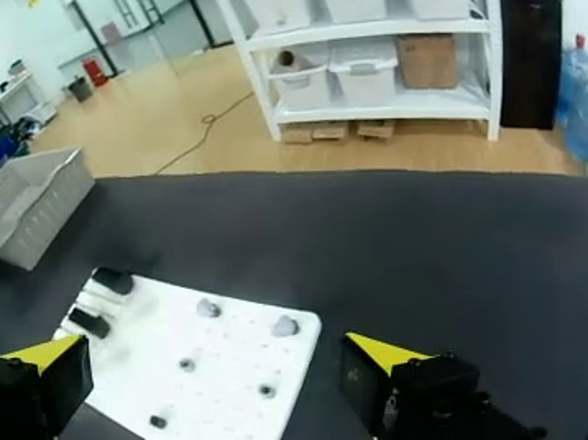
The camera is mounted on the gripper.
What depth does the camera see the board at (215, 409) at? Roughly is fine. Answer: The depth is 10 inches.
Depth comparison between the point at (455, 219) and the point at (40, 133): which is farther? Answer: The point at (40, 133).
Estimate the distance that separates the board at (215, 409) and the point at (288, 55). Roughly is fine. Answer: 56 inches or so.
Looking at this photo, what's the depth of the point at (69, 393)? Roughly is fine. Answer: That's 3 inches.
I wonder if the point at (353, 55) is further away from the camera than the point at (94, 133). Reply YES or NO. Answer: NO.
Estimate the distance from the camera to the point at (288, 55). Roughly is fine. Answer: Around 54 inches.
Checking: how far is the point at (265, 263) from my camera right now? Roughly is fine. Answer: 14 inches or so.
